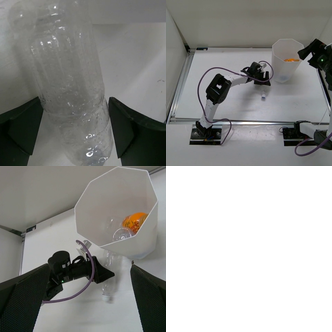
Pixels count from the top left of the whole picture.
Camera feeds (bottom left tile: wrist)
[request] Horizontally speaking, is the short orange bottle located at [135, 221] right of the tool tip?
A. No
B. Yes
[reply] B. Yes
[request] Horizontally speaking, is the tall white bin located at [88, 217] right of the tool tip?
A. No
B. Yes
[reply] A. No
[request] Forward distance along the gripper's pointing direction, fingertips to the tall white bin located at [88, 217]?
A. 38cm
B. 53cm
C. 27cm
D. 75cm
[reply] C. 27cm
